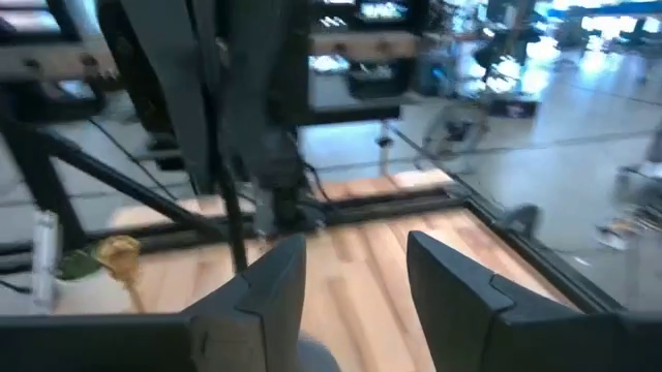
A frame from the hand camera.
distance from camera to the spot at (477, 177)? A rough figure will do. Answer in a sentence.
I'd say 2675 mm.

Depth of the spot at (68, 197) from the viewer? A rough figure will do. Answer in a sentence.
The spot at (68, 197) sits about 525 mm away.

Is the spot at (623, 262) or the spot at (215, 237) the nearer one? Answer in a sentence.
It looks like the spot at (215, 237) is nearer.

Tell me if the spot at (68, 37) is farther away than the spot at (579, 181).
Nope

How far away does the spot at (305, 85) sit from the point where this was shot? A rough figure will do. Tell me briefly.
Close to 143 mm.

